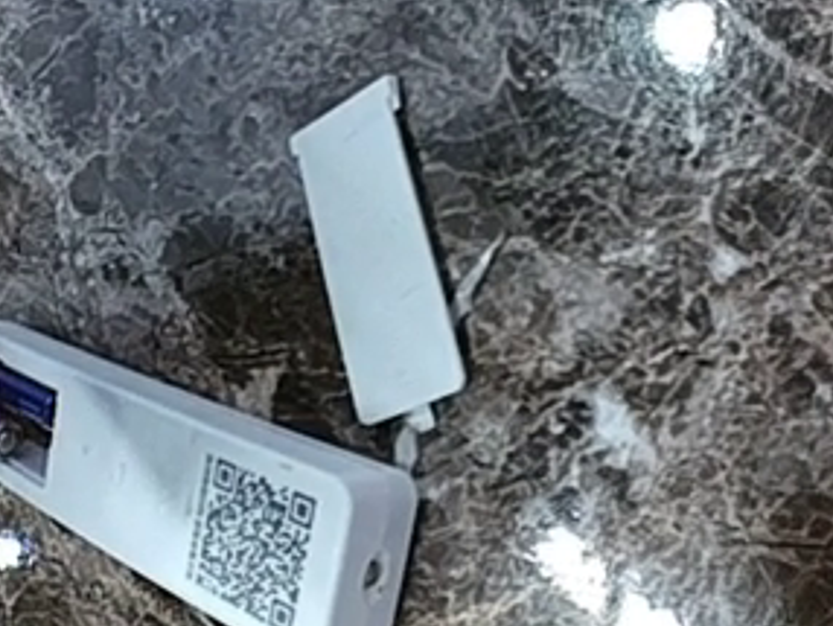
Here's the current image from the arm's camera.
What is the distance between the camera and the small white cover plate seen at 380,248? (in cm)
I'd say 18.1 centimetres.

